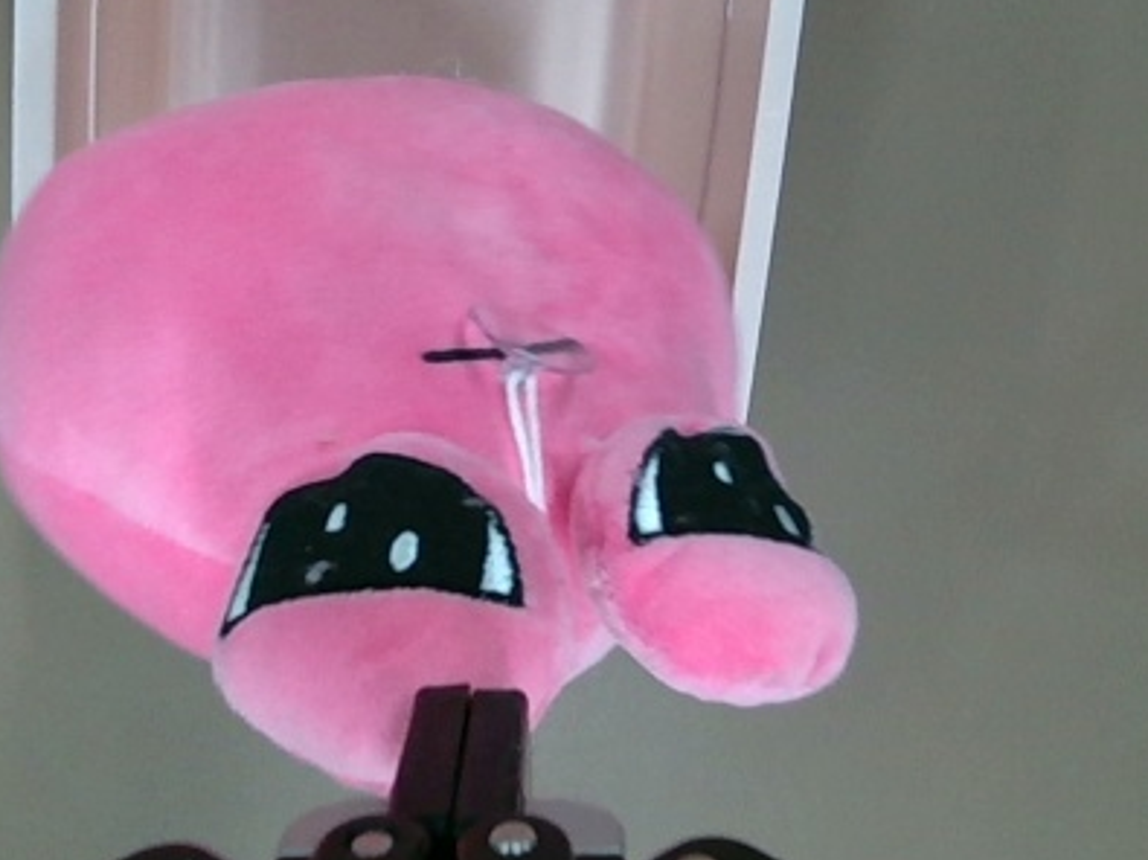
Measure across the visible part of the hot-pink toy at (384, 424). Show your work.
True size ≈ 15.1 cm
Opposite edges: (20, 505), (733, 348)
Size in the image = √((733 − 20)² + (505 − 348)²) = 730 px
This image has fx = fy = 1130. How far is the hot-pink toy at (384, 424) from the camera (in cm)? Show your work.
Depth = focal length × true size / size in the image = 1130 × 15.1 / 730 = 23.4 cm
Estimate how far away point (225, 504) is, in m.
0.210
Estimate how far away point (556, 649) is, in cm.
17.2
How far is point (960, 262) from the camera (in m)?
0.538
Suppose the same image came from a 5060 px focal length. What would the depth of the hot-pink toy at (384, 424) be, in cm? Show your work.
Depth = focal length × true size / size in the image = 5060 × 15.1 / 730 = 104.7 cm
